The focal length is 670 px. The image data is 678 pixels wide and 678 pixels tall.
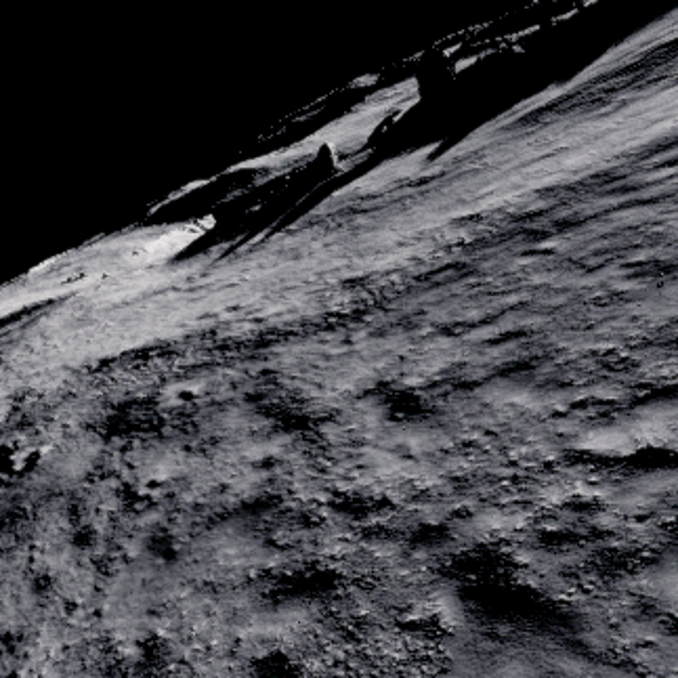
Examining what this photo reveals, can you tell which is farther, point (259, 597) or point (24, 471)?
point (24, 471)

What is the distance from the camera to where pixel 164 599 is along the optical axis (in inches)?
347

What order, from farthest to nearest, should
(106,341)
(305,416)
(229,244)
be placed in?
(229,244)
(106,341)
(305,416)

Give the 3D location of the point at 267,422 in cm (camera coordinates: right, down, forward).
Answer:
(-134, 146, 1218)

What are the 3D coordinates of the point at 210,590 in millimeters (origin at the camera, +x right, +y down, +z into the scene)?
(-1609, 3033, 8471)

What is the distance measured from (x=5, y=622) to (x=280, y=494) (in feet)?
15.8

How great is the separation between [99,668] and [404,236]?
599 inches

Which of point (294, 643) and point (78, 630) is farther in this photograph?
point (78, 630)

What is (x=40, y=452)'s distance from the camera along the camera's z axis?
16.8m

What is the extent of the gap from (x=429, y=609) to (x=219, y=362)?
11.4 m

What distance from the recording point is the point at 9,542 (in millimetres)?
12909

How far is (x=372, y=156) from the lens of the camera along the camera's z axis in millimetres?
47022

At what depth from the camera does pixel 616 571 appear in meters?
5.80

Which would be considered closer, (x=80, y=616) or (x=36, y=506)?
(x=80, y=616)

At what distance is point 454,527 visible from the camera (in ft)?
23.7

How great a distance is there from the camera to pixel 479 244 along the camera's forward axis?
15.8 meters

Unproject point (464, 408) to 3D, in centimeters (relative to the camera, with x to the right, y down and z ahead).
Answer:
(163, 88, 929)

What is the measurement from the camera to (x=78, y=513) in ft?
41.5

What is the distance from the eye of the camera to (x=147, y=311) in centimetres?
2879

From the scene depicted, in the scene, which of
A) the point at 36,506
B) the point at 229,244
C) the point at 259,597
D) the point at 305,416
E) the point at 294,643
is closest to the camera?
the point at 294,643

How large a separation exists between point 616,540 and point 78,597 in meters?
7.59

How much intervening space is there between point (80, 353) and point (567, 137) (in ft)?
63.8

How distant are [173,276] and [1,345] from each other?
971 centimetres
